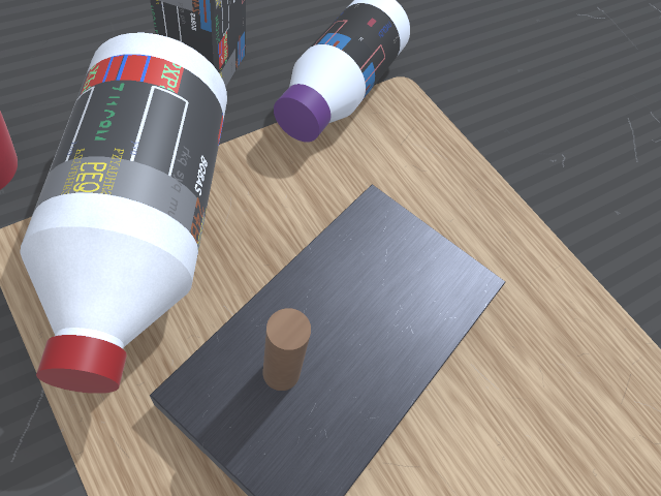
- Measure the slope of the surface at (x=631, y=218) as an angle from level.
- Around 0 degrees.
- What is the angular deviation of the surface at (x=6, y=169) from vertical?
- Around 6 degrees.
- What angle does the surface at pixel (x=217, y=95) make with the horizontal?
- Around 69 degrees.
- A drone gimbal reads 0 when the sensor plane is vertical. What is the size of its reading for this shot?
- Around 58 degrees.
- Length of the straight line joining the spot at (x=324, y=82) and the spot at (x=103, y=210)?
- Around 14.8 cm.
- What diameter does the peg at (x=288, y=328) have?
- Around 1.6 cm.
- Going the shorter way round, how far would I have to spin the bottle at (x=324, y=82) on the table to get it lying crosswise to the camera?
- Around 60 degrees.
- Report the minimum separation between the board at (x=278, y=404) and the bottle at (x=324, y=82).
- Around 4.1 cm.
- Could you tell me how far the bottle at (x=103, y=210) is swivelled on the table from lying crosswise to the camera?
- Around 87 degrees.
